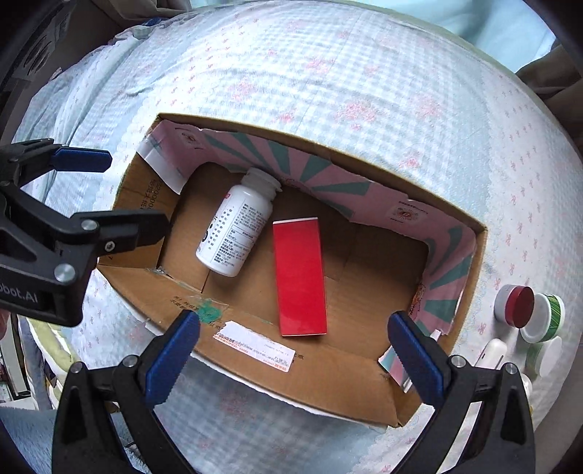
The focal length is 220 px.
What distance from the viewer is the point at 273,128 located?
24.0cm

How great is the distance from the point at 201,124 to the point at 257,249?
0.135 meters

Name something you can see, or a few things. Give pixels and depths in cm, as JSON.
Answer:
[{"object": "white pill bottle", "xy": [239, 230], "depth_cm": 19.5}, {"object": "red box", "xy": [301, 277], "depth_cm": 18.6}, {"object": "open cardboard box", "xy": [328, 379], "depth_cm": 15.2}, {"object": "checked floral bedspread", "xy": [328, 73], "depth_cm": 23.5}]

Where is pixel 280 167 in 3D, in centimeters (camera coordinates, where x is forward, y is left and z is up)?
(18.7, 1.0, 7.2)

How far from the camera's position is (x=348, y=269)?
215 millimetres

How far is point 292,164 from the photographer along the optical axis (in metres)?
0.172

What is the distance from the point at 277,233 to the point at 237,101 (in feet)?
0.694

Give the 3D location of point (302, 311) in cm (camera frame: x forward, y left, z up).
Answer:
(18.3, -0.9, -5.1)

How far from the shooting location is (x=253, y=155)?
0.600ft

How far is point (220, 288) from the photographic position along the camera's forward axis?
0.763 feet

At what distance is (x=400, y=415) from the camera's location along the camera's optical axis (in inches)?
4.59

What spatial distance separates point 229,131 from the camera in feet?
0.507

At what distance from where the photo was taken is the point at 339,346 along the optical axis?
8.15 inches

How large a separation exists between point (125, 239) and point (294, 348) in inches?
6.20

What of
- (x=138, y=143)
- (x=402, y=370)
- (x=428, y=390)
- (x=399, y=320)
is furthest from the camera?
(x=138, y=143)

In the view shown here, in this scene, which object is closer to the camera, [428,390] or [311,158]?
[428,390]

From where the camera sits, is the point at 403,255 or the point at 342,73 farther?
the point at 342,73

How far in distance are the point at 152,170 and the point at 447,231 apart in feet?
0.913
